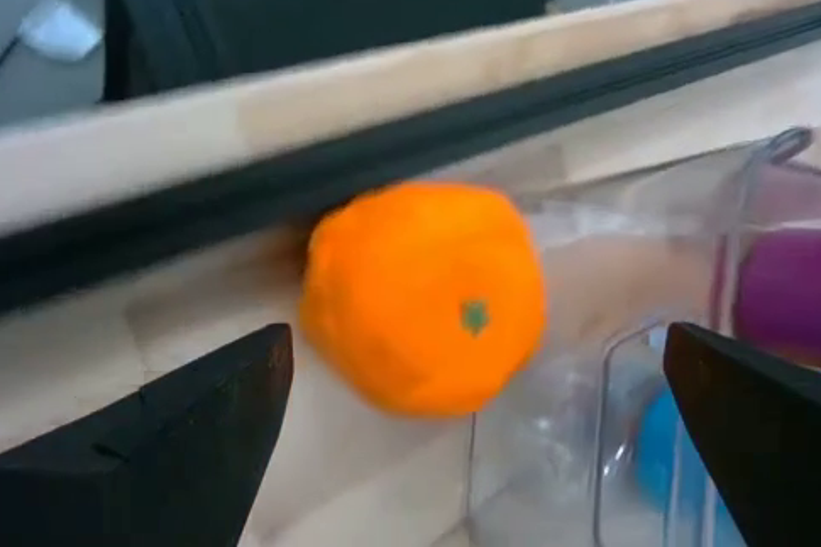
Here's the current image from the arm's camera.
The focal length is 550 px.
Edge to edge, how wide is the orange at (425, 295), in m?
0.069m
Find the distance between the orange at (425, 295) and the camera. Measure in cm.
13.9cm
